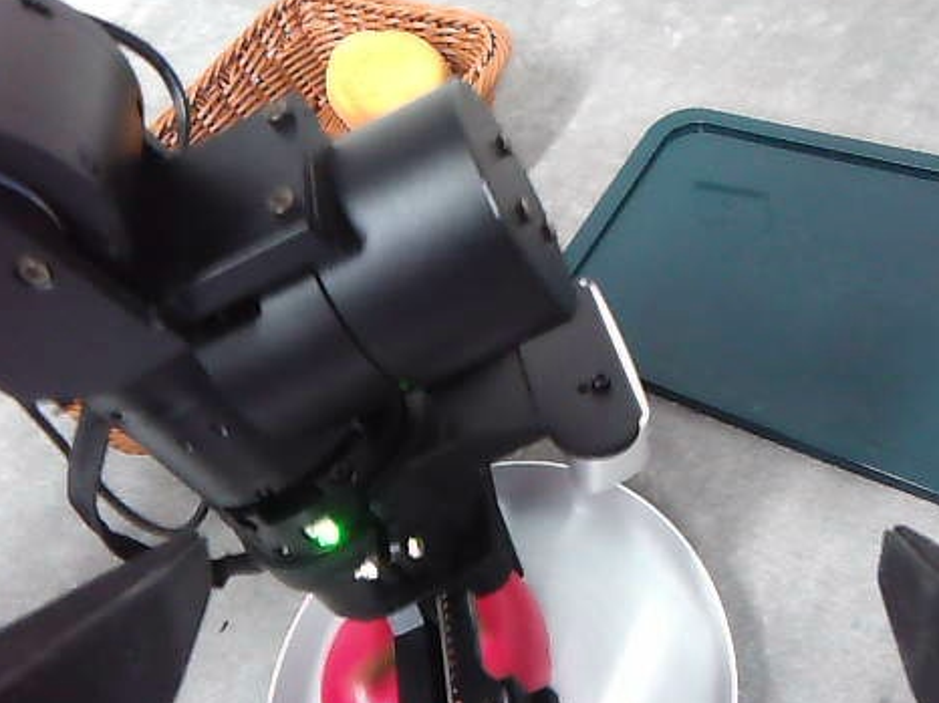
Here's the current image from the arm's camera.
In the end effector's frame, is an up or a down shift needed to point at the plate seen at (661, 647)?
Down.

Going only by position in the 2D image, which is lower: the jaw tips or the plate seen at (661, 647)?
The plate seen at (661, 647).

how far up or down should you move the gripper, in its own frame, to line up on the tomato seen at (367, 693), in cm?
14.8 centimeters down.

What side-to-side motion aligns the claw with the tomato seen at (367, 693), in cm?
5.9 centimeters to the left.

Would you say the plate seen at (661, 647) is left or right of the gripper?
Right.

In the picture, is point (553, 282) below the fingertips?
No.

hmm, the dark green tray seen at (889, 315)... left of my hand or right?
Right.

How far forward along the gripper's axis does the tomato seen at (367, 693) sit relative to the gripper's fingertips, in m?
0.136 meters.

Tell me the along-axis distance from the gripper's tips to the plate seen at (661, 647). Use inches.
6.7 inches.

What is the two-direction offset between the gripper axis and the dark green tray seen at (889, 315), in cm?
14.7 centimeters to the right / 5.9 centimeters down.

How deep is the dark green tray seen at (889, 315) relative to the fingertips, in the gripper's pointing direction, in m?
0.261 meters.

